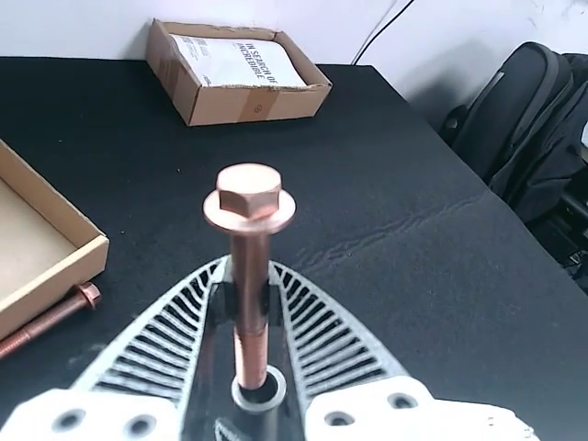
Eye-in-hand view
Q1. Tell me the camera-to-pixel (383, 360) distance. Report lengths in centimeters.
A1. 9.0

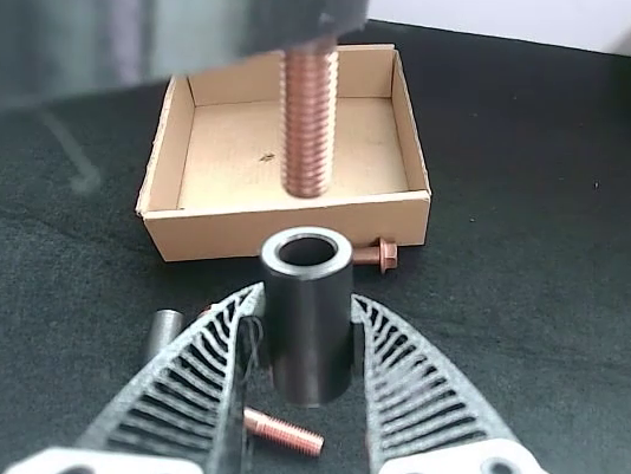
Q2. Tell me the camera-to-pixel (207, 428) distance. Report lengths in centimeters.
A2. 8.9

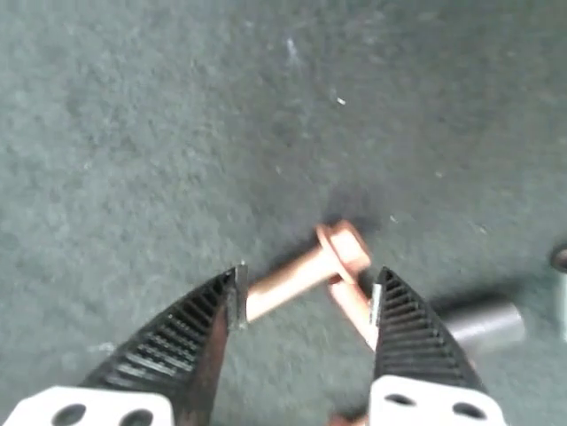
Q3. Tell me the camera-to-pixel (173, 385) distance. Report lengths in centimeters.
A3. 7.7

